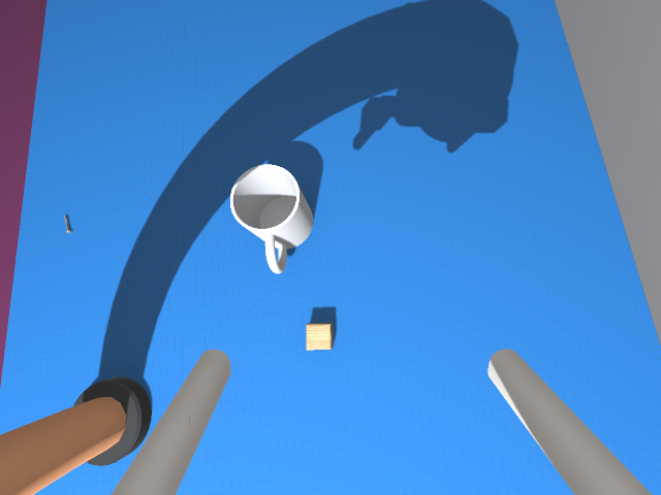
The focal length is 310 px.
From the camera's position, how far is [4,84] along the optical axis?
1420 mm

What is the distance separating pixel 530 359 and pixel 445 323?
95 millimetres

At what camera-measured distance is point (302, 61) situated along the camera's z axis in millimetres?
442

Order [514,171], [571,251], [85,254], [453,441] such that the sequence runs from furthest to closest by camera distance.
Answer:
[85,254], [514,171], [571,251], [453,441]

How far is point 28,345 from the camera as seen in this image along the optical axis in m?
0.397

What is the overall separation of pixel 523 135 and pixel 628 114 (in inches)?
10.54

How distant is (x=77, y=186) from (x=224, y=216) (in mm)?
227

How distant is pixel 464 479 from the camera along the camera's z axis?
0.319 m

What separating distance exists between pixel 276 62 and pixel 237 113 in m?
0.097

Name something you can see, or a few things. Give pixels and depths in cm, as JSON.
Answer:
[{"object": "cube", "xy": [319, 336], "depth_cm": 33.6}, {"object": "mug", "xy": [270, 207], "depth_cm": 39.7}]

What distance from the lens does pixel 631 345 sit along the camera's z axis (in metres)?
0.328

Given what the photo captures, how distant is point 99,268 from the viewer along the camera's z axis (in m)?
0.408

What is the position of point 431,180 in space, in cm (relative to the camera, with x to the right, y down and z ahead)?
(12.7, -8.4, 38.7)

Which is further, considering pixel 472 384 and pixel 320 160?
pixel 320 160

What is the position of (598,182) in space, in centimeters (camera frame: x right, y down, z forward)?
(32.0, -7.8, 36.6)

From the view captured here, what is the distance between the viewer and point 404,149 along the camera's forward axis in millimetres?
399

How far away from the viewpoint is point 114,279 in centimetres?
40.3

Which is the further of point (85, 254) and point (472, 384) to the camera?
point (85, 254)
